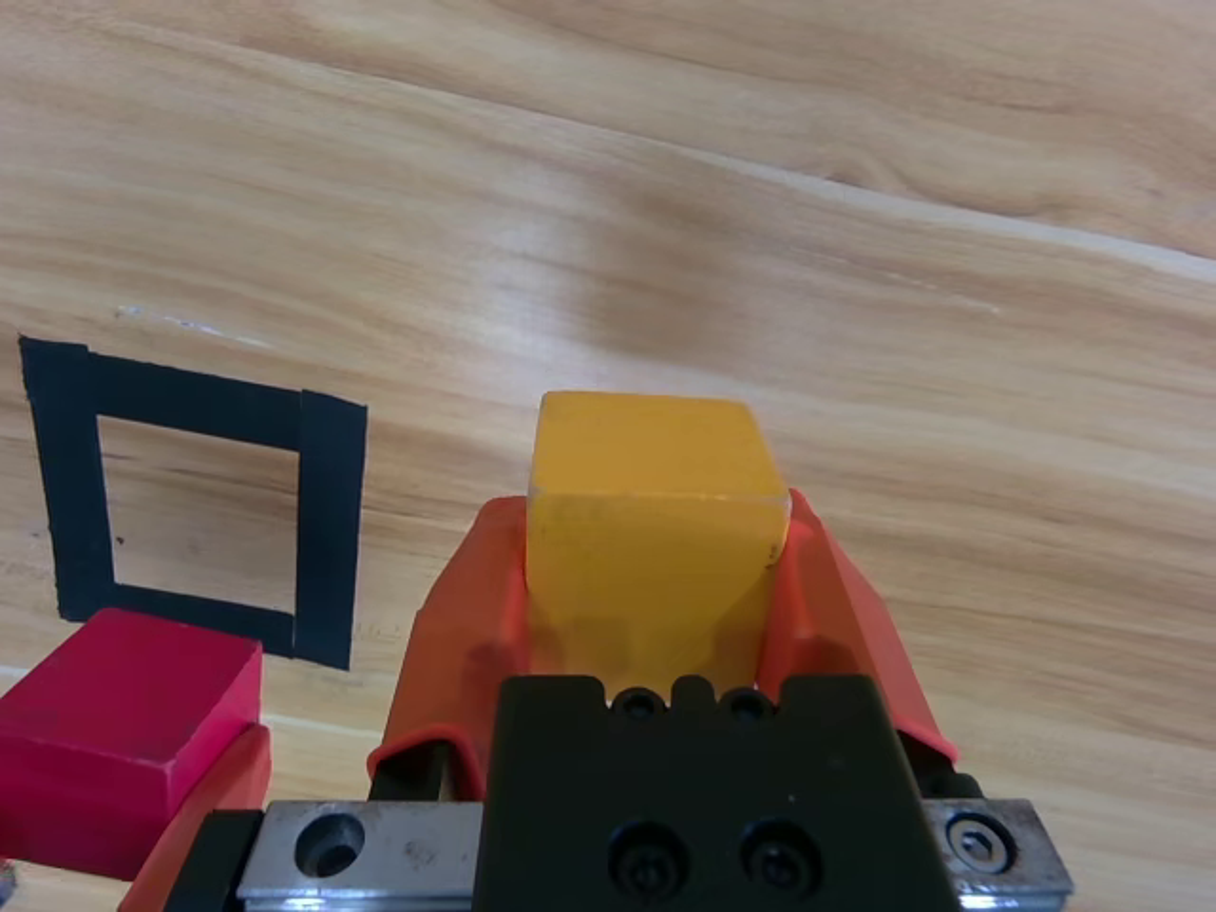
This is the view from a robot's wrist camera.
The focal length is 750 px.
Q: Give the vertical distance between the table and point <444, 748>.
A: ~137mm
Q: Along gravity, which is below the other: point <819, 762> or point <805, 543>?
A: point <805, 543>
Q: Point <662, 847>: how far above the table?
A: ~157mm
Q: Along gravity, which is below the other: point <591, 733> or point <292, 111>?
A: point <292, 111>
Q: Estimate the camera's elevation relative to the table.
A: ~203mm
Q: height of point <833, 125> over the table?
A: ~0mm
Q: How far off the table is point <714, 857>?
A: ~159mm
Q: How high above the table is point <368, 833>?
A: ~151mm
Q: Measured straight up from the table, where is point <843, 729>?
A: ~145mm
